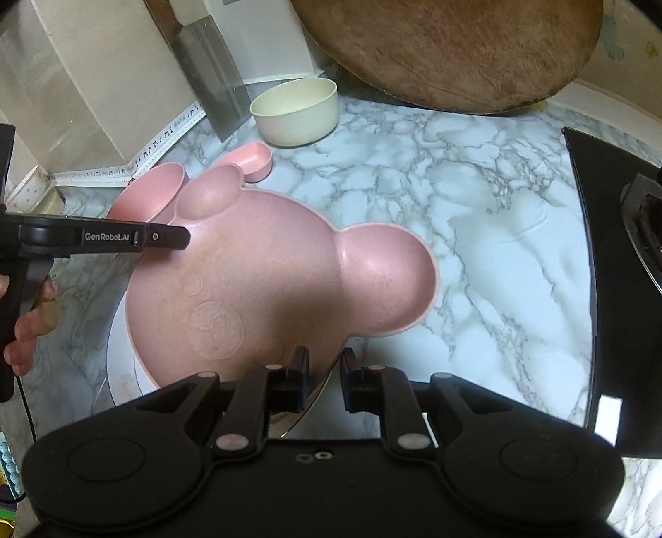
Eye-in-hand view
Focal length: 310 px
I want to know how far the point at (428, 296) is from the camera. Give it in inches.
About 5.9 in.
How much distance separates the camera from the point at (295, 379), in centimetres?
That's 10.2 cm.
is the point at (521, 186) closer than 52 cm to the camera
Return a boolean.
true
